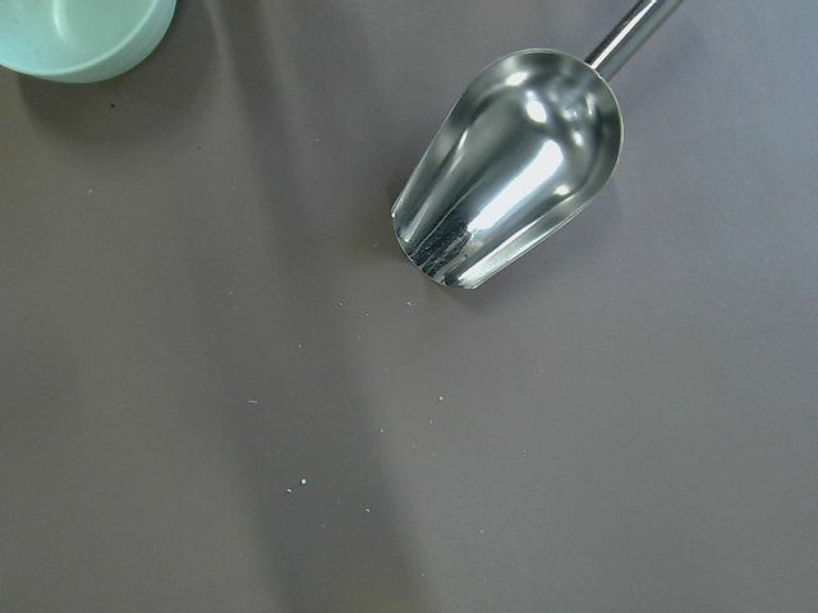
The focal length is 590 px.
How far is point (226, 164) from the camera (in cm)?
38.4
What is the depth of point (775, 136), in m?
0.364
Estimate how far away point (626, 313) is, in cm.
36.8
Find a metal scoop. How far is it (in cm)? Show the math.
Location: (510, 167)
Edges: (473, 79), (608, 178)
Size in the image = √((608 − 473)² + (178 − 79)²) = 167 px
True size ≈ 9.5 cm
Depth = focal length × true size / size in the image = 590 × 9.5 / 167 = 33.6 cm
